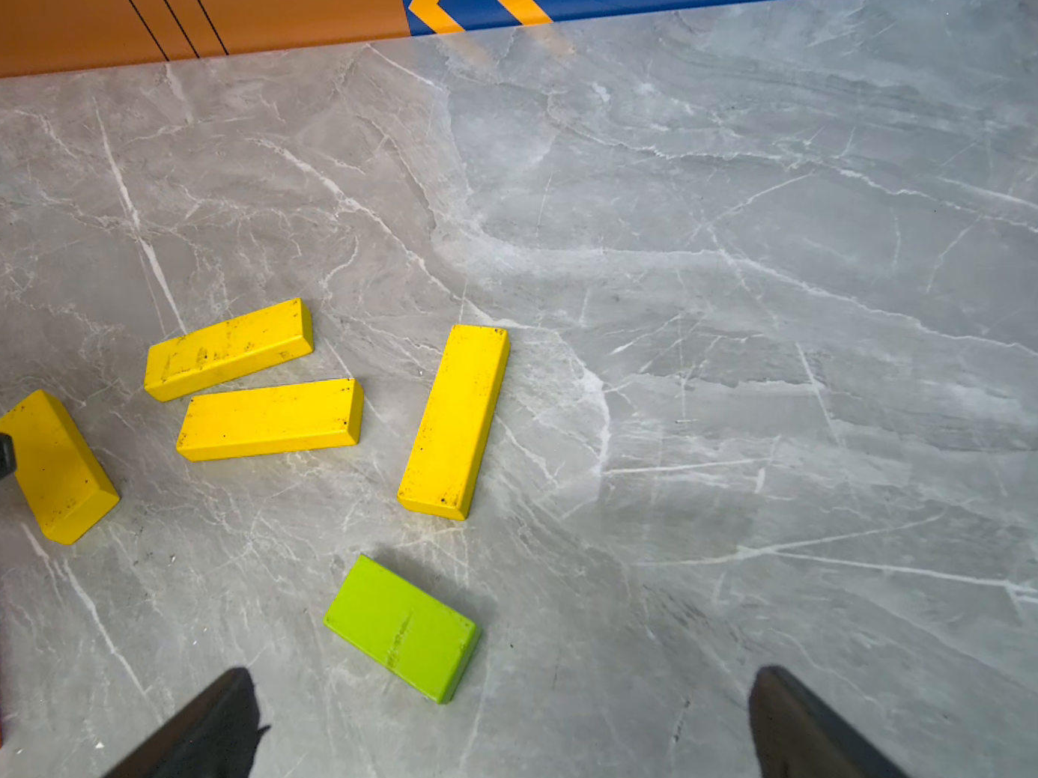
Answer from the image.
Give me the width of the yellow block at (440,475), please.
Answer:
3.2cm
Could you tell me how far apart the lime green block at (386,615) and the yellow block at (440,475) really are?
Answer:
Around 5.8cm, point to point.
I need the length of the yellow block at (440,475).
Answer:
That's around 9.3cm.
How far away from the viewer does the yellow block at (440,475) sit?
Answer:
I'd estimate 22.4cm.
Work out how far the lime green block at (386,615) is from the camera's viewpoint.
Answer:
The depth is 19.9cm.
